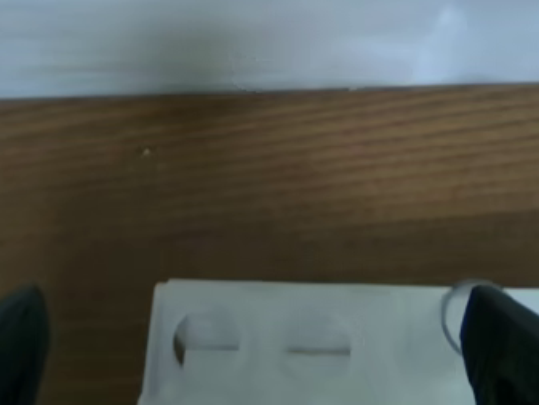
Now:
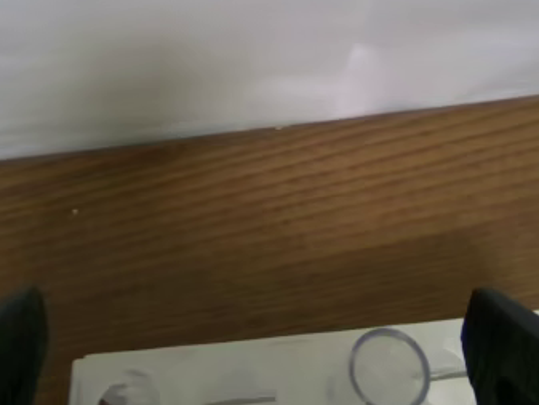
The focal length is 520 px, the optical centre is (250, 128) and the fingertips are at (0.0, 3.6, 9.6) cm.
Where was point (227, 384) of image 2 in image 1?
[305, 328]
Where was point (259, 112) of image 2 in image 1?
[334, 72]
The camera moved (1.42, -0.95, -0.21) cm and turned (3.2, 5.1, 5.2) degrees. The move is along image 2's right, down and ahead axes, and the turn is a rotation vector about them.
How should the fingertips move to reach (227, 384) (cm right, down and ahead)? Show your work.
Match in image 1: (305, 328)
Lens distortion: small
With the camera's turn undone = (305, 328) rotated by (-3.2, -5.1, -5.2) degrees = (279, 357)
Disparity in x = 279 - 227 = 52 px
Pixels from centre = 279 - 250 = 29 px
Depth = (focal length * move right - pixels from centre * move ahead) / disparity = (520 * 1.42 - 29 * (-0.21)) / 52 = (738.4 - (-6.09)) / 52 = 744.49 / 52 = 14.3 cm
Right of the camera = (x - centre x) * depth / focal length = (227 - 250) * 14.3 / 520 = -0.6 cm
Down from the camera = (y - centre y) * depth / focal length = (384 - 128) * 14.3 / 520 = 7.0 cm
From the fingertips = (right, down, depth) - fingertips = (-0.6, 7.0, 14.3) - (0.0, 3.6, 9.6) = (-0.6, 3.4, 4.7) cm
Would the fingertips close on that exact spot? no
